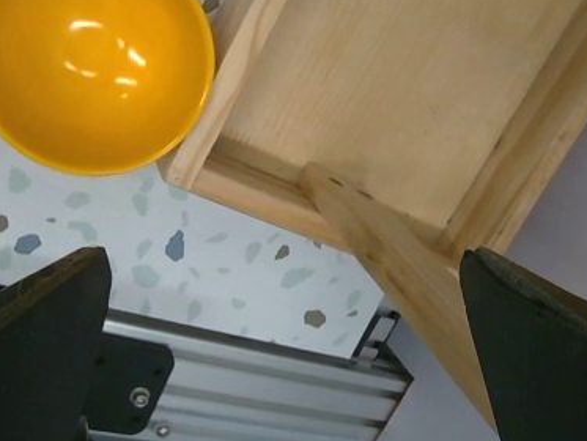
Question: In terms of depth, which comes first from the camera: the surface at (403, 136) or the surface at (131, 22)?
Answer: the surface at (131, 22)

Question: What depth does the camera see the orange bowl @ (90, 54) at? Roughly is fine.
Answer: roughly 31 centimetres

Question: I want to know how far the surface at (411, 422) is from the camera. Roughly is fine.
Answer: roughly 51 centimetres

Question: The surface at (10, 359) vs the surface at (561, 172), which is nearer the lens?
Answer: the surface at (10, 359)

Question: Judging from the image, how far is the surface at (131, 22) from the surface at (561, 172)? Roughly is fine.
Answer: roughly 31 centimetres

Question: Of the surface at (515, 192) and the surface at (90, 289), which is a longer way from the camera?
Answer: the surface at (515, 192)

